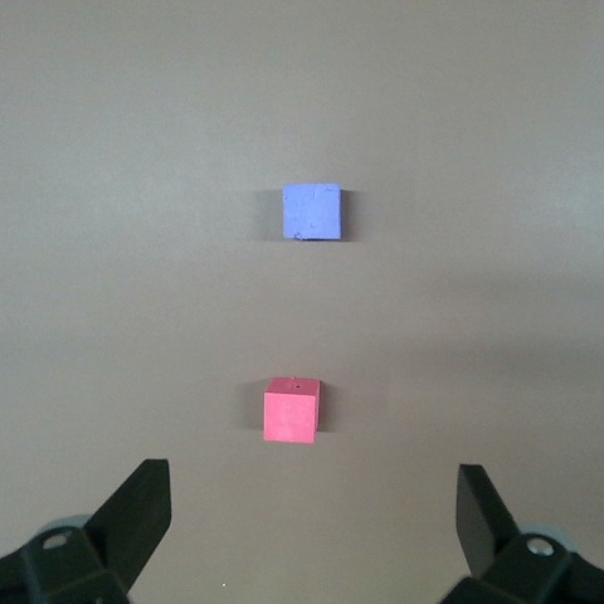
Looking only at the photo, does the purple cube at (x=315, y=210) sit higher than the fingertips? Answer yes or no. yes
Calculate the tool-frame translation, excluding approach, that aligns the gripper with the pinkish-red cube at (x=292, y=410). 2.0 inches to the left, 3.7 inches down
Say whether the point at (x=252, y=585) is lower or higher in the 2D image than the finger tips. lower
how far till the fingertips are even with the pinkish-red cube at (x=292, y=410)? 15.6 inches
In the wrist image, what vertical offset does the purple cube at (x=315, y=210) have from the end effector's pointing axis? 5.3 inches up
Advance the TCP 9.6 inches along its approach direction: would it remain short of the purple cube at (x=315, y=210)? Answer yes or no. yes
